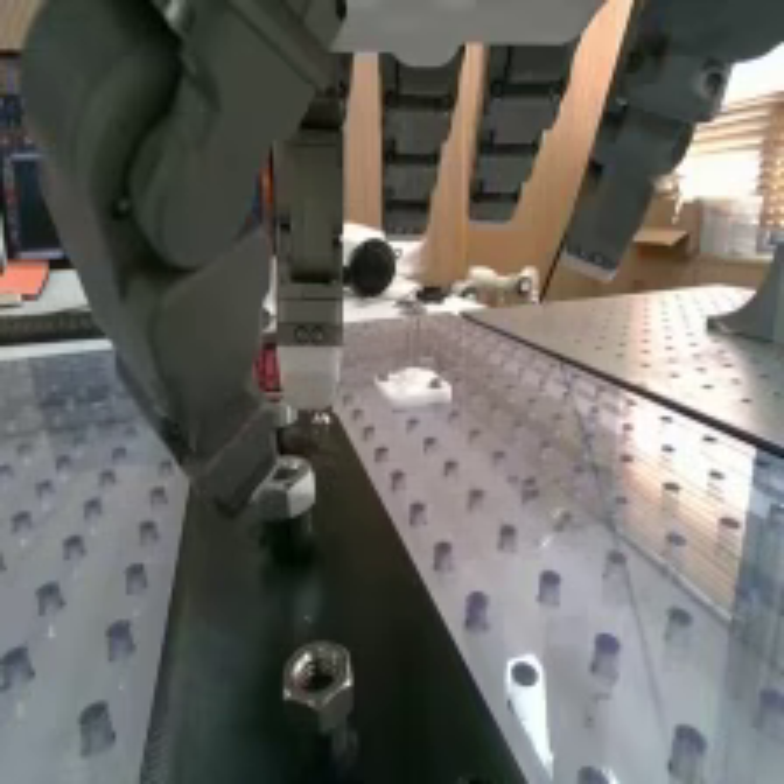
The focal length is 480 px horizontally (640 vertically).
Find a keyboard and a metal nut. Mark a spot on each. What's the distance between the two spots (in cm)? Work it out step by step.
Keyboard: at (61, 323), depth ≈ 85.4 cm
Metal nut: at (320, 680), depth ≈ 9.4 cm
Gap across the image ≈ 60.3 cm
Depth gap = 85.4 - 9.4 = 76.0 cm
Straight-line distance = √(gap across the image² + depth gap²) = √(60.3² + 76.0²) = 97.0 cm
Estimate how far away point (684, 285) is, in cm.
265.0
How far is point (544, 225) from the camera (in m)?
3.027
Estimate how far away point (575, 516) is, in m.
0.176
